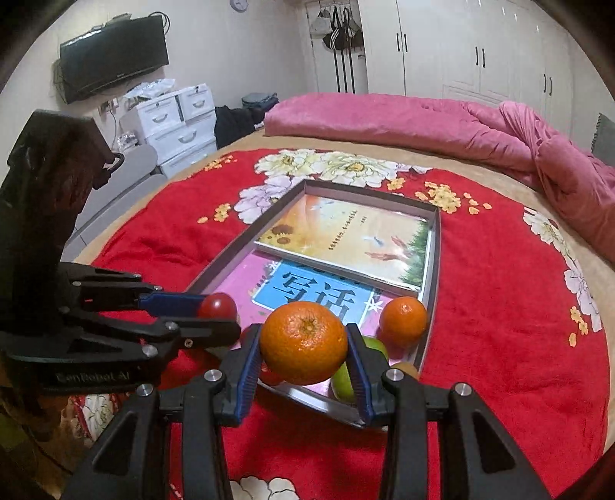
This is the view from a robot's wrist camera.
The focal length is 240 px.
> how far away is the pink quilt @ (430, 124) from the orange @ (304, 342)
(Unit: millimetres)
Roughly 717 mm
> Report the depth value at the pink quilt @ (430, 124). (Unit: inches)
Roughly 20.4 in
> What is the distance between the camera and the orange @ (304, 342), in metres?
Roughly 0.096 m
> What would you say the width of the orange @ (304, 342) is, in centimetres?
Roughly 4.0 cm
